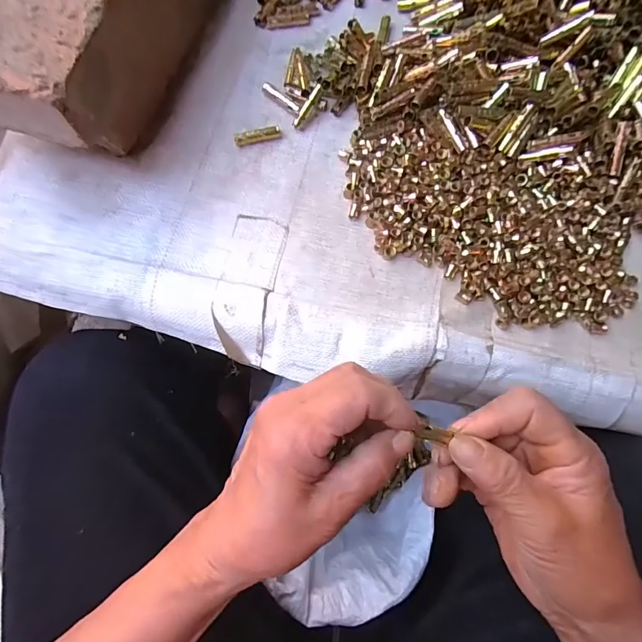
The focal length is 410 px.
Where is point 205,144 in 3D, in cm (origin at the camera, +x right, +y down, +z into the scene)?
(-10.0, -15.3, 35.1)

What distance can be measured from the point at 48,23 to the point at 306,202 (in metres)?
0.199

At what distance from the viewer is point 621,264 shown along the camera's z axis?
12.86 inches

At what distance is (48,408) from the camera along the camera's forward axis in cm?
29.5

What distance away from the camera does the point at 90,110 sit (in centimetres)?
27.3

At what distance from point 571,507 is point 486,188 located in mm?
242

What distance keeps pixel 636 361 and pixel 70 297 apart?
444 millimetres

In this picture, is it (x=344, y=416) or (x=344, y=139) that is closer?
(x=344, y=416)

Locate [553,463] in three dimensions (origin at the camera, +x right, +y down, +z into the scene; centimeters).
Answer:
(12.0, 7.3, 20.9)

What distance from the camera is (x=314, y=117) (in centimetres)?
36.3

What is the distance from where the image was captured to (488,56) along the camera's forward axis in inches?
13.46

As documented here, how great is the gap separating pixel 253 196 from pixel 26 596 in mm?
337

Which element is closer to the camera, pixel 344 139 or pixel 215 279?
pixel 215 279

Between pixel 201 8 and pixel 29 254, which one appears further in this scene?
pixel 201 8

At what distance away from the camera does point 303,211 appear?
13.29 inches

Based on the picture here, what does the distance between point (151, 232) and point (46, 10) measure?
14.8cm

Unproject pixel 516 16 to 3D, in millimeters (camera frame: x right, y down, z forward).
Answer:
(166, -259, 346)

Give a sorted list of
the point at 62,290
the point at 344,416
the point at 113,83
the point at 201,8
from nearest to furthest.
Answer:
the point at 344,416 → the point at 113,83 → the point at 62,290 → the point at 201,8

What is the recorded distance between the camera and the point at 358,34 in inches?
13.96

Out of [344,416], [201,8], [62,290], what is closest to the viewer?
[344,416]

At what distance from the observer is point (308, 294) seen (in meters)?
0.315

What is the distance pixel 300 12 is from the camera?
386 mm
